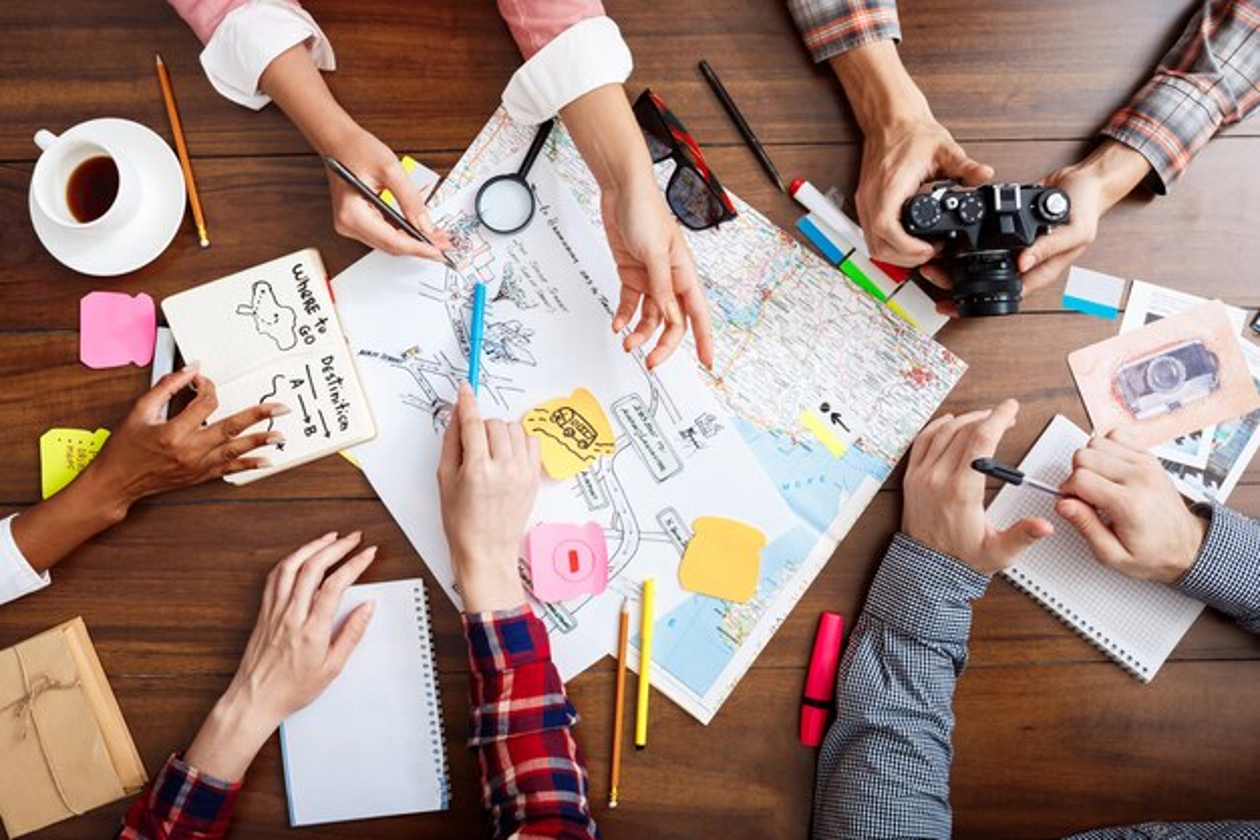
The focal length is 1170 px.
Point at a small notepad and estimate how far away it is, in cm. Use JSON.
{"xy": [1081, 577], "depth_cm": 102.9}
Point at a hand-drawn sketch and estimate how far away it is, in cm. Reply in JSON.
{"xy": [532, 377], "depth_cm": 104.3}
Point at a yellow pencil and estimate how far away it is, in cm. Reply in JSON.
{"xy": [618, 702], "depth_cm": 101.9}
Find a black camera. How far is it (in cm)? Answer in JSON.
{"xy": [985, 236], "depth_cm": 96.4}
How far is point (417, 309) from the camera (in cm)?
105.3
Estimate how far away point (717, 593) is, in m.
1.028
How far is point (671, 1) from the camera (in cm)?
106.7
